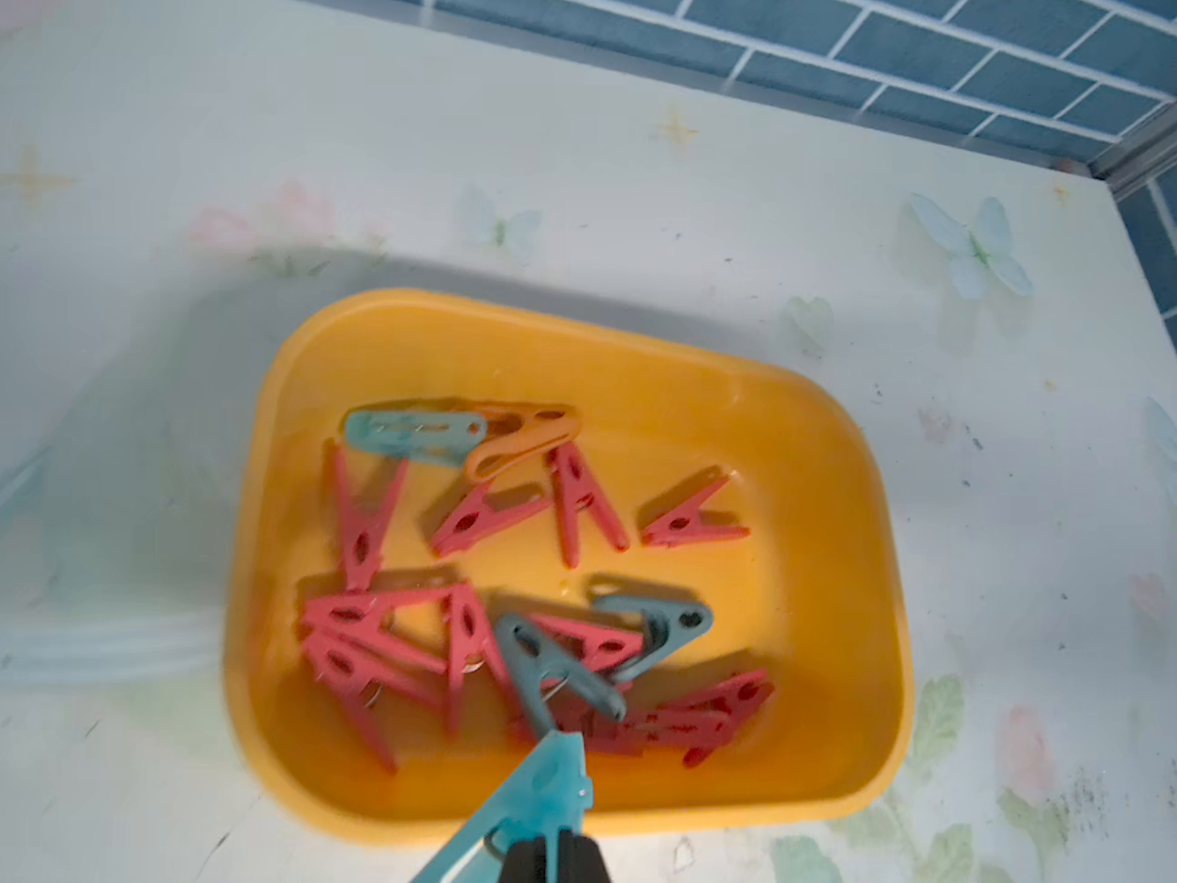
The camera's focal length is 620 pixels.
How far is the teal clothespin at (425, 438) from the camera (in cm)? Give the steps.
Physical span ≈ 5.6 cm
Edges: (345, 436), (482, 440)
Span in the image = √((482 - 345)² + (440 - 436)²) = 137 px
Depth = focal length · physical span / span in the image = 620 · 5.6 / 137 = 25.3 cm
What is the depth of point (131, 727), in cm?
20.8
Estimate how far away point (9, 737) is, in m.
0.196
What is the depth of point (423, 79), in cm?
31.9
